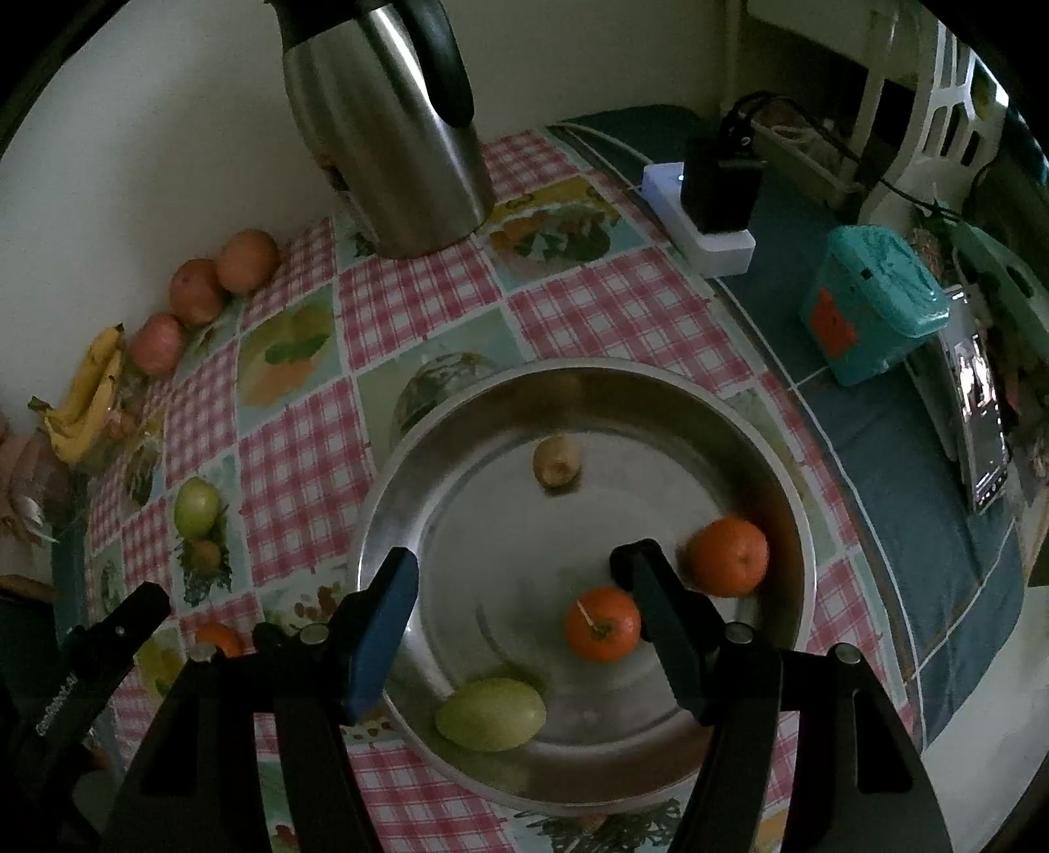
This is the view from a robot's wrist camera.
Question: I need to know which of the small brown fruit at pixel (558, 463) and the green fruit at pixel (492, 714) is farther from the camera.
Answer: The small brown fruit, by depth.

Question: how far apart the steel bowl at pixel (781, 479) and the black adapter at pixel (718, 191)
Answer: Around 18 centimetres, point to point.

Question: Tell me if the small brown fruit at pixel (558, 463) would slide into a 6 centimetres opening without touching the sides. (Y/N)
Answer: Y

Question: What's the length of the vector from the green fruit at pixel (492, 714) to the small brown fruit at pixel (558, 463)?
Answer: Around 13 centimetres.

